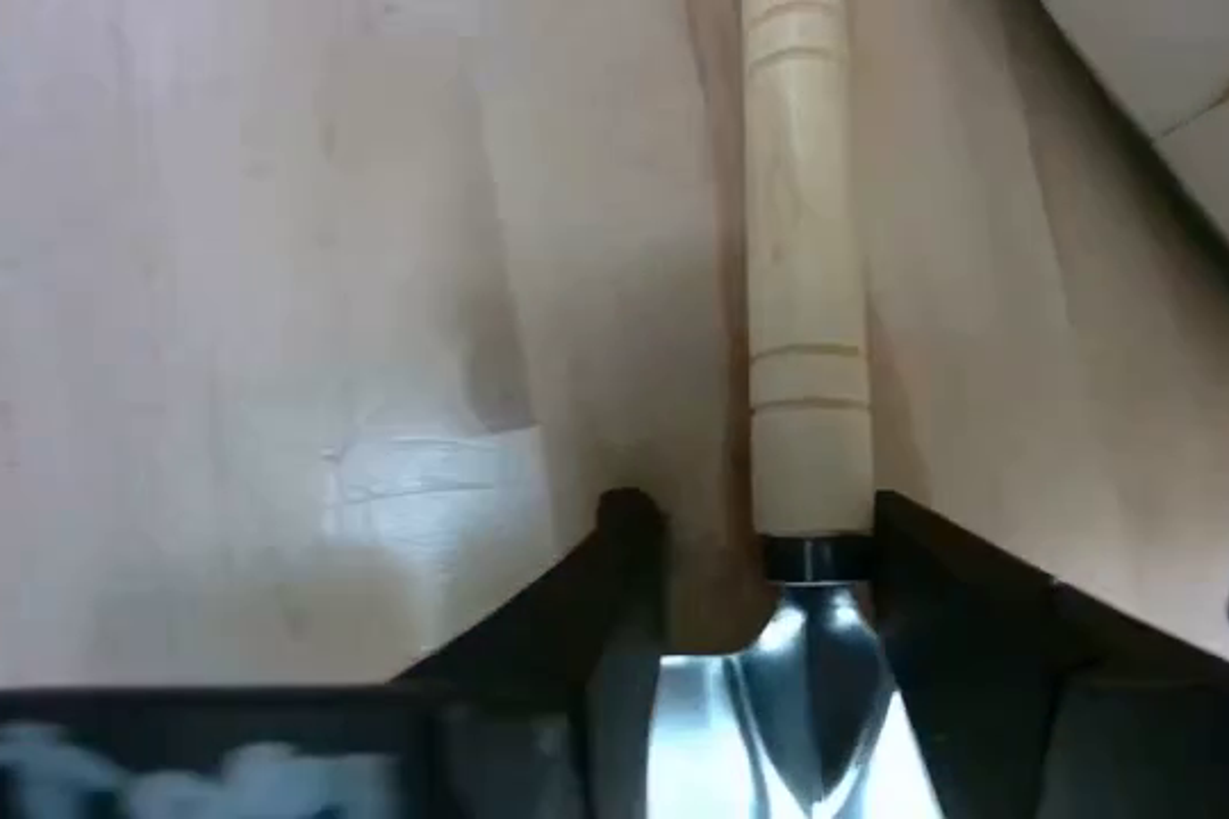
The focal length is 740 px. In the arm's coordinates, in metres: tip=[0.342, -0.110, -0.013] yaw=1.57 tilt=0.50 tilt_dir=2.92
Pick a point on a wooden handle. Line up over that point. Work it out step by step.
Wooden handle: at (809, 492)
Going straight down, the gripper lands at: (780, 530)
Error right in the image ~ 0.001 m
Error up in the image ~ 0.005 m
Image right, in the arm's axes = (cos(yaw), sin(yaw)) = (cos(1.57), sin(1.57)) = (0.001, 1.000)
Image up, in the arm's axes = (-sin(yaw), cos(yaw)) = (-1.000, 0.001)
Move = error right * image right + error up * image up = 0.001 * (0.001, 1.000) + 0.005 * (-1.000, 0.001) = (-0.005, 0.001) m
Goal = tip + move = (0.342, -0.110) + (-0.005, 0.001) = (0.337, -0.109) m
Distance to move = sqrt((-0.005)**2 + 0.001**2) = 0.005 m
Lined up to begin with (within 0.02 m)? 0.005 < 0.02, so yes
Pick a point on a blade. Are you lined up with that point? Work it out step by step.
Blade: at (770, 724)
Going straight down, the gripper lands at: (780, 530)
Error right in the image ~ -0.003 m
Error up in the image ~ -0.026 m
Image right, in the arm's axes = (cos(yaw), sin(yaw)) = (cos(1.57), sin(1.57)) = (0.001, 1.000)
Image up, in the arm's axes = (-sin(yaw), cos(yaw)) = (-1.000, 0.001)
Move = error right * image right + error up * image up = -0.003 * (0.001, 1.000) + (-0.026) * (-1.000, 0.001) = (0.026, -0.003) m
Goal = tip + move = (0.342, -0.110) + (0.026, -0.003) = (0.368, -0.113) m
Distance to move = sqrt(0.026**2 + (-0.003)**2) = 0.026 m
Lined up (within 0.02 m)? 0.026 >= 0.02, so no
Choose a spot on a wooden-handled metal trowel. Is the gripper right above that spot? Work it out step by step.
Wooden-handled metal trowel: at (806, 342)
Going straight down, the gripper lands at: (780, 530)
Error right in the image ~ 0.000 m
Error up in the image ~ 0.024 m
Image right, in the arm's axes = (cos(yaw), sin(yaw)) = (cos(1.57), sin(1.57)) = (0.001, 1.000)
Image up, in the arm's axes = (-sin(yaw), cos(yaw)) = (-1.000, 0.001)
Move = error right * image right + error up * image up = 0.000 * (0.001, 1.000) + 0.024 * (-1.000, 0.001) = (-0.024, 0.000) m
Goal = tip + move = (0.342, -0.110) + (-0.024, 0.000) = (0.318, -0.110) m
Distance to move = sqrt((-0.024)**2 + 0.000**2) = 0.024 m
Lined up (within 0.02 m)? 0.024 >= 0.02, so no
